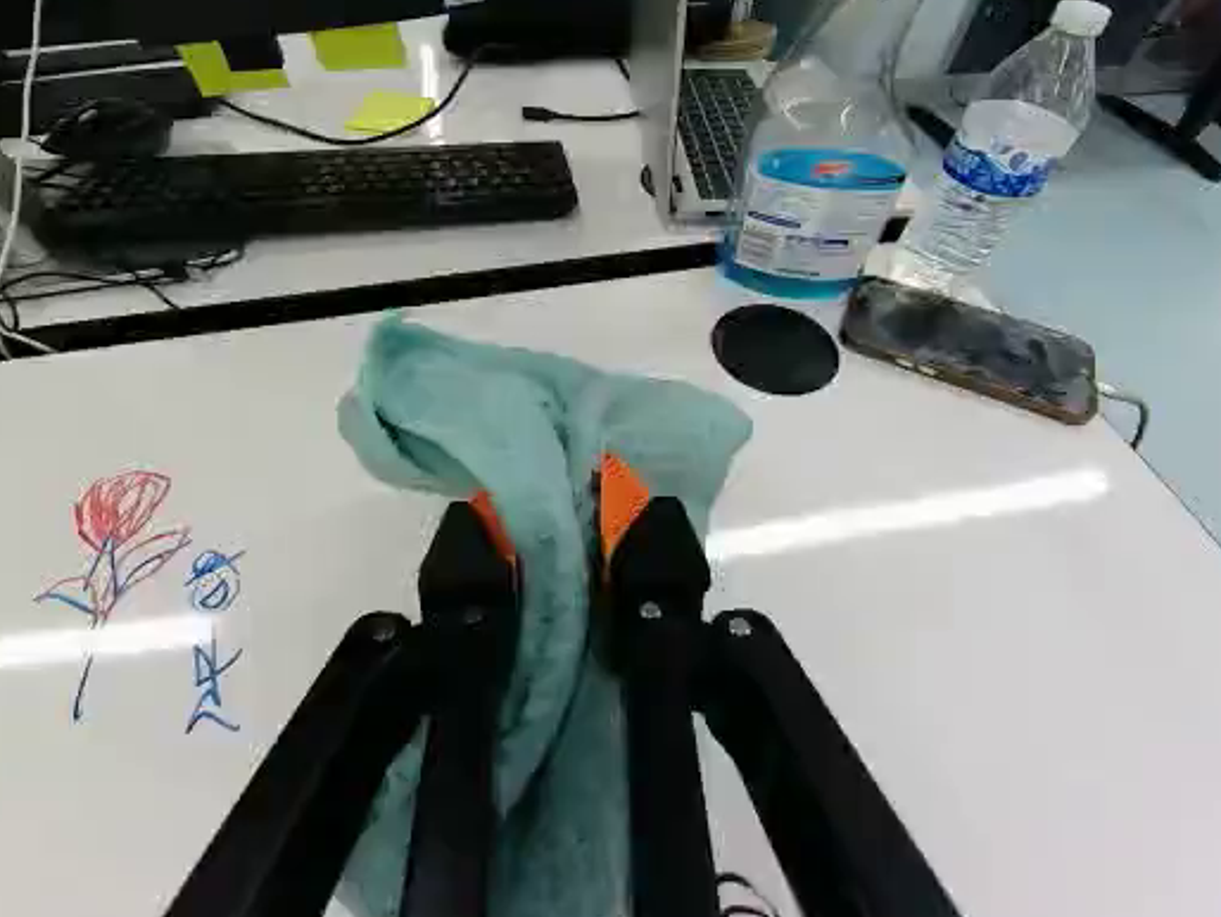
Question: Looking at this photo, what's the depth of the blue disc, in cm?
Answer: I can't find the blue disc in this picture.

Question: Point to the spray bottle.
Answer: column 820, row 150

Question: Locate the phone and estimate the distance from the camera (cm).
Answer: column 970, row 350, 39.8 cm

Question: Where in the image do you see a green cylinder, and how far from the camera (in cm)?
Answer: I can't see the green cylinder here.

Question: Find a keyboard and give the pixel.
Answer: column 310, row 193

Question: How much jaw opening does the black disc require, in cm?
Answer: 9.0 cm.

